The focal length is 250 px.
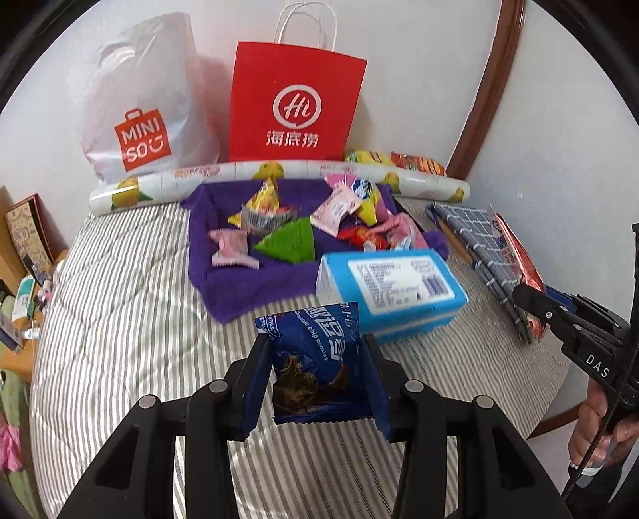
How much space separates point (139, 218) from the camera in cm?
31.8

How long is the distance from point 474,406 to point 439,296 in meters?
0.193

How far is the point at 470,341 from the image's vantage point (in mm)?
273

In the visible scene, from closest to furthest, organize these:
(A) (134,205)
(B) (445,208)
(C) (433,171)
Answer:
1. (A) (134,205)
2. (B) (445,208)
3. (C) (433,171)

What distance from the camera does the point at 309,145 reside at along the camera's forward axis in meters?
0.416

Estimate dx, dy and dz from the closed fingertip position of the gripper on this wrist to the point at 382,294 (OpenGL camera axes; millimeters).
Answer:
(63, 19, -92)

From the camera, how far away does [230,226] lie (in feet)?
1.069

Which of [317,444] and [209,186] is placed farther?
[209,186]

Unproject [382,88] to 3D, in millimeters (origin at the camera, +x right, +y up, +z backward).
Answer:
(161, 455, -449)

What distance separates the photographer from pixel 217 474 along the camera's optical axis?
0.040 metres

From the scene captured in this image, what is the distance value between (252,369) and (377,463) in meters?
0.172

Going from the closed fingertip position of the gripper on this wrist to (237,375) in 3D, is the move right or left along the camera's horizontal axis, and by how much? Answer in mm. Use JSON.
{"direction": "left", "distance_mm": 28}

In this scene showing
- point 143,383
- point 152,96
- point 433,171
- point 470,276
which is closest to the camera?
point 143,383

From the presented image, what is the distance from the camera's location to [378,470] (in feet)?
0.529

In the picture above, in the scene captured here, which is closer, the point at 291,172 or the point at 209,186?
the point at 209,186

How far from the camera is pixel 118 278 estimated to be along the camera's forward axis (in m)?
0.240

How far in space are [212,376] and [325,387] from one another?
14.2 centimetres

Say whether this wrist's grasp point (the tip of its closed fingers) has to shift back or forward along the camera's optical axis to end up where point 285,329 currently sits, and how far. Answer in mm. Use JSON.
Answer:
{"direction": "back", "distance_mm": 20}

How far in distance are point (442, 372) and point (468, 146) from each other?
0.727m

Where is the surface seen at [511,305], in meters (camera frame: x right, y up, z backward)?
(0.328, -0.048, -0.315)

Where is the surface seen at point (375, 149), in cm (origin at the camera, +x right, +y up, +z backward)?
(16.1, 34.5, -58.6)

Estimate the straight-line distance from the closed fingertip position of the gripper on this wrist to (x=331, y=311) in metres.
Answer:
0.023

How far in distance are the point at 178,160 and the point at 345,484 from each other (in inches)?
18.81

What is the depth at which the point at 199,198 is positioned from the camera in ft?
0.995

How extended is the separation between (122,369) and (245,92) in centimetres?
41.8

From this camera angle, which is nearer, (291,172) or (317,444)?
(317,444)

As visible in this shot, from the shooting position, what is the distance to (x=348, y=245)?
1.146 feet
